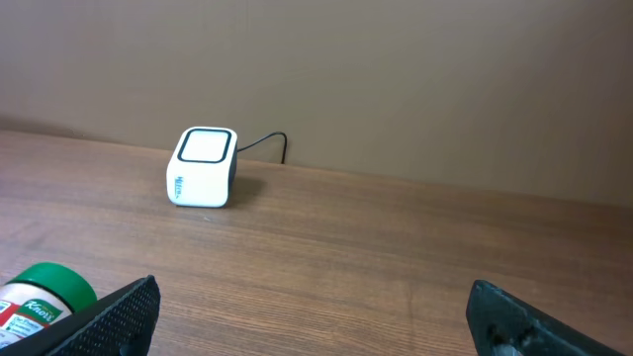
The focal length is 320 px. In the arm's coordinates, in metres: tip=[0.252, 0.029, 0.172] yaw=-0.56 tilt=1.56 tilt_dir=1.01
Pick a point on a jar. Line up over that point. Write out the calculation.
Jar: at (49, 293)
Going straight down, the gripper lands: below the picture
Offset right in the picture: about -0.194 m
Offset up in the picture: about 0.110 m
Picture right, in the arm's axes = (cos(yaw), sin(yaw)) = (cos(-0.56), sin(-0.56)) = (0.847, -0.531)
Picture up, in the arm's axes = (-sin(yaw), cos(yaw)) = (0.531, 0.847)
Move = offset right * picture right + offset up * picture up = -0.194 * (0.847, -0.531) + 0.110 * (0.531, 0.847) = (-0.106, 0.196) m
New position = tip + move = (0.252, 0.029) + (-0.106, 0.196) = (0.146, 0.225) m
Length of the move = sqrt((-0.106)^2 + 0.196^2) = 0.223 m
Lined up before the move (within 0.02 m)? 0.223 >= 0.02, so no
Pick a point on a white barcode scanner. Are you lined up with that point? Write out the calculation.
White barcode scanner: at (203, 163)
Going straight down, the gripper lands: below the picture
Offset right in the picture: about -0.155 m
Offset up in the picture: about 0.363 m
Picture right, in the arm's axes = (cos(yaw), sin(yaw)) = (cos(-0.56), sin(-0.56)) = (0.847, -0.531)
Picture up, in the arm's axes = (-sin(yaw), cos(yaw)) = (0.531, 0.847)
Move = offset right * picture right + offset up * picture up = -0.155 * (0.847, -0.531) + 0.363 * (0.531, 0.847) = (0.061, 0.390) m
New position = tip + move = (0.252, 0.029) + (0.061, 0.390) = (0.313, 0.419) m
Length of the move = sqrt(0.061^2 + 0.390^2) = 0.395 m
Lined up (within 0.02 m)? 0.395 >= 0.02, so no
